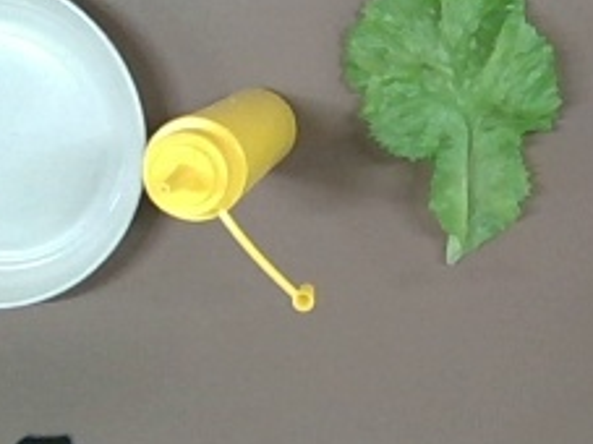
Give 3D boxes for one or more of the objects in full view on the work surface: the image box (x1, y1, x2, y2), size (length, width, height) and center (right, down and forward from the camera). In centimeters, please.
1. yellow squeeze bottle: [144, 89, 316, 313]; [9.9, 4.7, 15.3]; [-0.9, -2.6, 52.7] cm

